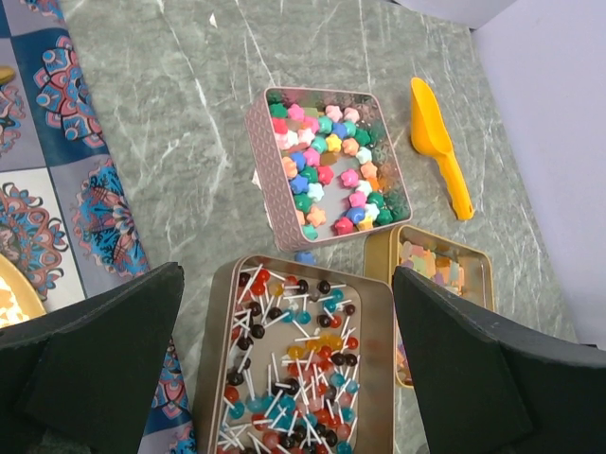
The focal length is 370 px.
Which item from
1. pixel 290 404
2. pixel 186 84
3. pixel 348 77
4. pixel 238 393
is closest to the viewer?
pixel 238 393

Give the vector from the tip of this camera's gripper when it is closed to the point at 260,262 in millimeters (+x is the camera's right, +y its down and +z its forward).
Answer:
(-33, 14, 209)

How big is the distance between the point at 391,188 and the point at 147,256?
0.306 m

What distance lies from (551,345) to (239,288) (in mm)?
310

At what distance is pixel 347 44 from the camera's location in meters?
0.547

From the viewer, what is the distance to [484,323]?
0.286 feet

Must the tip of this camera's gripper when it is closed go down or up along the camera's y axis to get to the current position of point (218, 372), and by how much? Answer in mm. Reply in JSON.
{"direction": "down", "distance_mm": 95}

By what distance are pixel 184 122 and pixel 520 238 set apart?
0.624 metres

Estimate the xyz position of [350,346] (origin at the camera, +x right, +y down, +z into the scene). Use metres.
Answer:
(0.054, 0.129, 0.408)

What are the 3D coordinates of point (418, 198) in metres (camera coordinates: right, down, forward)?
(0.173, -0.046, 0.550)

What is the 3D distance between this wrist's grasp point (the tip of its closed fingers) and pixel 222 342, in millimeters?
174

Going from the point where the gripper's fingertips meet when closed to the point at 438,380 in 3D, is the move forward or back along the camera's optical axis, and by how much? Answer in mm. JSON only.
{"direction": "back", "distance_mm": 50}

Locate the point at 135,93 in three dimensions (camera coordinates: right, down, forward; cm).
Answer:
(-16.1, -13.3, 35.8)

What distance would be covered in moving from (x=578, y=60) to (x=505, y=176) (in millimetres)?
242

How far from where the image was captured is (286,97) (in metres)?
0.423

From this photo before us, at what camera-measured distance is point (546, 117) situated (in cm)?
73.1

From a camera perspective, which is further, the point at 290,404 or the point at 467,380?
the point at 290,404

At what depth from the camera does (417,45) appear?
648 millimetres

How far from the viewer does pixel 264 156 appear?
394mm

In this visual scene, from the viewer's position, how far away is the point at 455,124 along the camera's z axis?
25.90 inches

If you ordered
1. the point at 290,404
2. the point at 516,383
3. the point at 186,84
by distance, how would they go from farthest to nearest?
the point at 186,84, the point at 290,404, the point at 516,383

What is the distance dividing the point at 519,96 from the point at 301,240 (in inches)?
26.12

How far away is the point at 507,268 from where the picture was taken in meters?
0.640

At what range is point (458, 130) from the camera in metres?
0.657

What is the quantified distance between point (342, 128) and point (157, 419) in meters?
0.371

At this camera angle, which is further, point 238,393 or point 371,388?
point 371,388

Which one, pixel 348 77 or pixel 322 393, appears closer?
pixel 322 393
